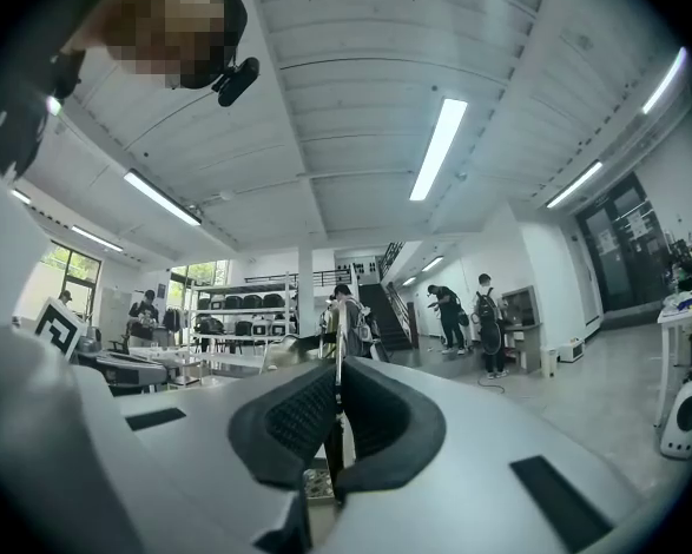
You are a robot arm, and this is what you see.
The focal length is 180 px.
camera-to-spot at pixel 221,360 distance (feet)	7.9
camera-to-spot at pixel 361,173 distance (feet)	6.5
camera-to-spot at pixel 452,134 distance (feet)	3.5
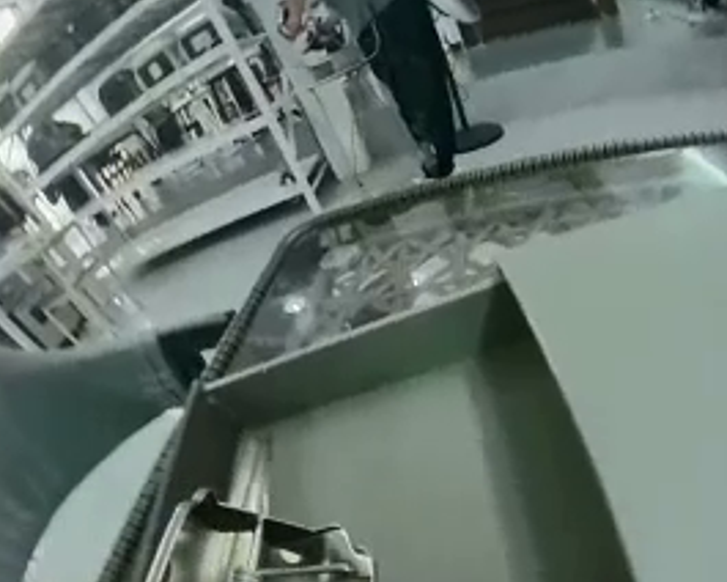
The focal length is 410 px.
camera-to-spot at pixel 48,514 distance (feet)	1.3
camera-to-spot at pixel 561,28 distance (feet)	10.8
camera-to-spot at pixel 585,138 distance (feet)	6.6
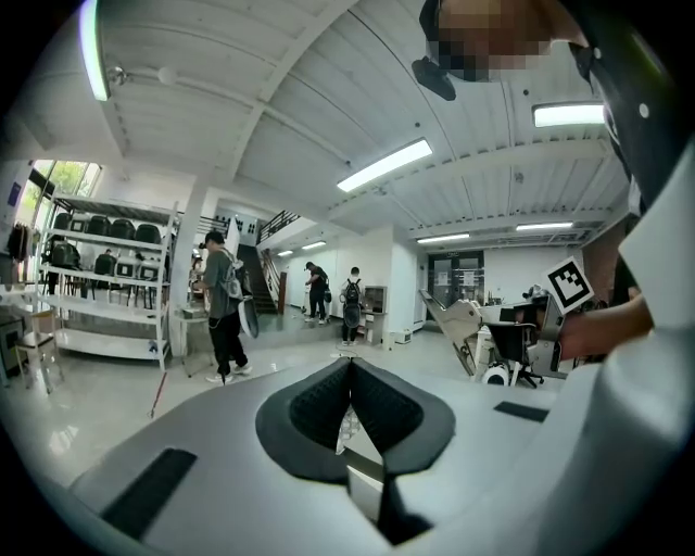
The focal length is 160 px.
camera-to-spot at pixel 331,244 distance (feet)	16.9
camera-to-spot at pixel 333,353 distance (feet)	9.0
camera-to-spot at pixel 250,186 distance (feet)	7.7
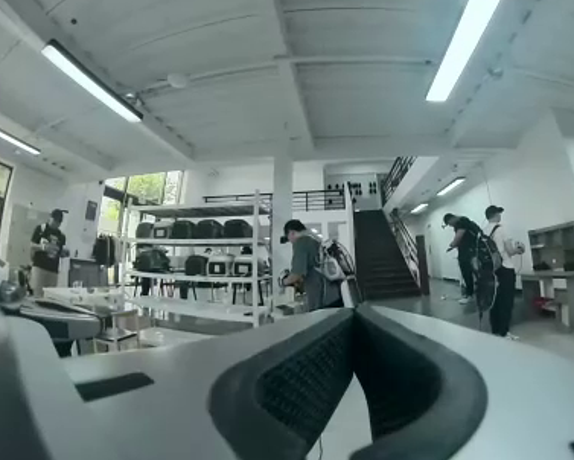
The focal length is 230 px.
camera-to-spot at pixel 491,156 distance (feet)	9.1
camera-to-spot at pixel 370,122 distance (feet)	8.5
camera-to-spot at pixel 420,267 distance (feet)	13.4
